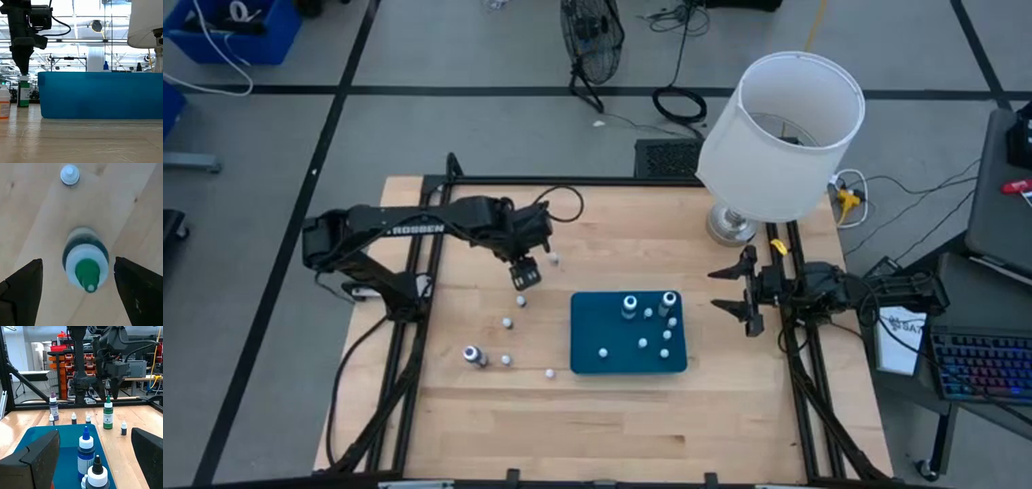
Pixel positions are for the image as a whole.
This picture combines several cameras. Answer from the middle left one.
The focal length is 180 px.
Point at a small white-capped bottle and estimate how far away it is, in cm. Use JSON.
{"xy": [70, 174], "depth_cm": 17.2}
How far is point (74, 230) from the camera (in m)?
0.195
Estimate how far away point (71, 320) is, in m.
0.217
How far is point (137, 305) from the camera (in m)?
0.079
